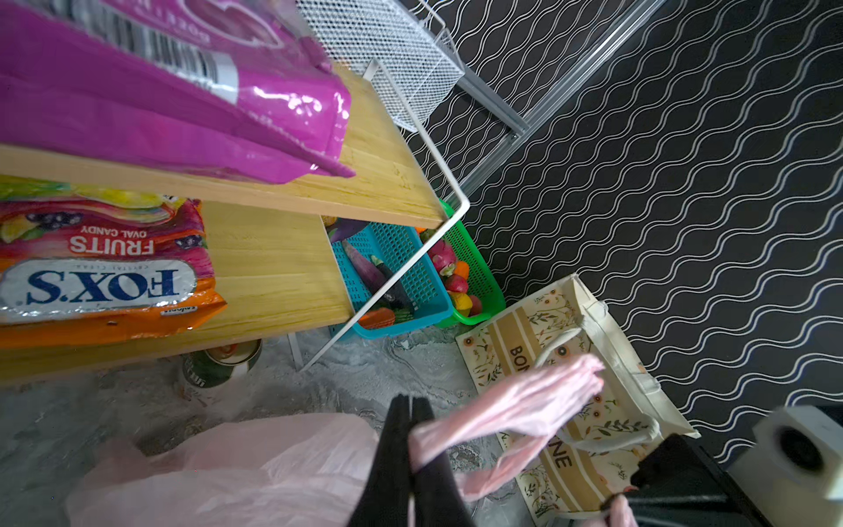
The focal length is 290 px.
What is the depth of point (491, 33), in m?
0.556
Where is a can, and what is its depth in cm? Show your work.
Location: (212, 366)
Endpoints: (178, 383), (252, 368)
Span in the image = √((252 − 178)² + (383 − 368)²) = 76 px
True span ≈ 8.1 cm
Distance = focal length × true span / span in the image = 290 × 8.1 / 76 = 30.9 cm
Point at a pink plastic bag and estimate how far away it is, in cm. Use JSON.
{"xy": [194, 86], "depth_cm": 8.4}
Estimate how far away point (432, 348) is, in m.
0.662
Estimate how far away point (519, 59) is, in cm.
63.3
